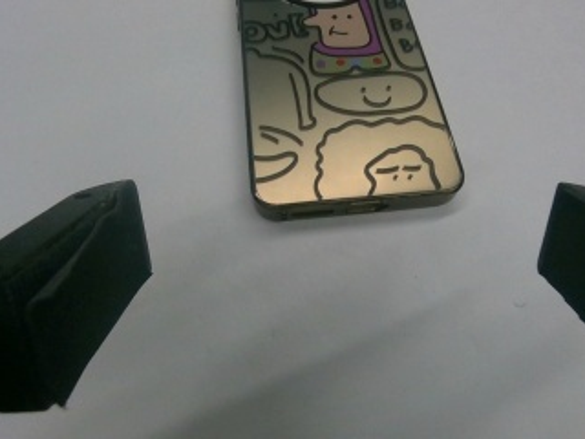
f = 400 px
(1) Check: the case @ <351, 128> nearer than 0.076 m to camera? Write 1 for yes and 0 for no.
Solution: 0
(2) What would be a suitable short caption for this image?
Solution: Cartoon-covered phone between gripper fingers
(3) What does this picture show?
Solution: A phone in a shiny case decorated with cartoon line drawings lies on a plain white surface, with dark gripper fingers at the left and right edges.
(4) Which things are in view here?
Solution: A phone in a cartoon-patterned case, two dark gripper fingers and a pale surface are in view.
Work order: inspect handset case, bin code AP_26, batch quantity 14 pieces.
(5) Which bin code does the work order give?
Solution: The bin code is AP_26.
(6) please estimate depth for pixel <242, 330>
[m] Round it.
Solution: 0.13
